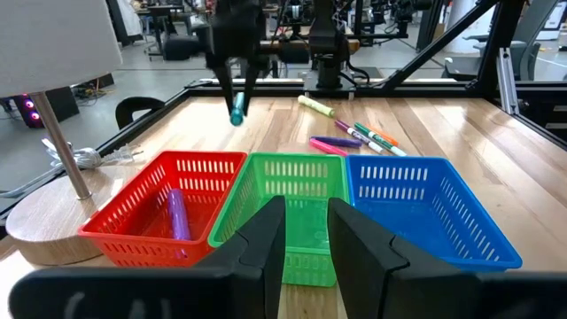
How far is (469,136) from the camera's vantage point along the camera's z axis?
0.502 meters

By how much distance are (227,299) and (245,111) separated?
1.261 ft

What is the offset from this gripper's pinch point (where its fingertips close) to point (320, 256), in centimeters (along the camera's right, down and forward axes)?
(1.7, 5.6, 11.6)

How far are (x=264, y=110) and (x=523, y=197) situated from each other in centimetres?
48.6

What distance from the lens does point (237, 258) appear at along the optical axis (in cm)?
6.1

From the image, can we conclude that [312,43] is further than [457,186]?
Yes

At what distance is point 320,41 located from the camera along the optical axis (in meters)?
0.625

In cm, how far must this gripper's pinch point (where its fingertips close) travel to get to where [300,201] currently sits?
25.2

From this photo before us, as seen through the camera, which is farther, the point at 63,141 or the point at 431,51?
the point at 431,51

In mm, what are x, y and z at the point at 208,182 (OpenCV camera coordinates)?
(-99, 27, 370)

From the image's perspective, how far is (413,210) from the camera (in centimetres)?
33.5

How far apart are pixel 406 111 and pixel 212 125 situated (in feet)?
1.369

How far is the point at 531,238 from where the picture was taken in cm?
28.9

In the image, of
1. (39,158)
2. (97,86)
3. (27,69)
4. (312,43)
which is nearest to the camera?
(27,69)

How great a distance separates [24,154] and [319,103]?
8.348ft

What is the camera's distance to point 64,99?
2.574 metres

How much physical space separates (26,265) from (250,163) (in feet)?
0.803

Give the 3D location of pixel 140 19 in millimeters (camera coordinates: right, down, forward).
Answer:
(-2062, -2010, 4035)

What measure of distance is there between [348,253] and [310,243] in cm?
22.6

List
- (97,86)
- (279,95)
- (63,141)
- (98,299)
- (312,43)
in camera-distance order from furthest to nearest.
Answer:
(97,86), (279,95), (312,43), (63,141), (98,299)

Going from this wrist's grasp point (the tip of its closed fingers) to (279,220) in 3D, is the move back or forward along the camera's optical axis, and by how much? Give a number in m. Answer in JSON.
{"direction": "back", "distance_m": 0.026}

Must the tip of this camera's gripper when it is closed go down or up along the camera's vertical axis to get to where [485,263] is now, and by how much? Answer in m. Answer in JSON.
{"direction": "down", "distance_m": 0.054}

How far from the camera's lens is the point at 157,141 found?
53.1cm

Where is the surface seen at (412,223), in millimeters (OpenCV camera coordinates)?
(140, 69, 316)

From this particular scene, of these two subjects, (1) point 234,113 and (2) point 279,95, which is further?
(2) point 279,95

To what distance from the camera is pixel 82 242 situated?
0.276 meters

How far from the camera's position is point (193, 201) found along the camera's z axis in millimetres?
368
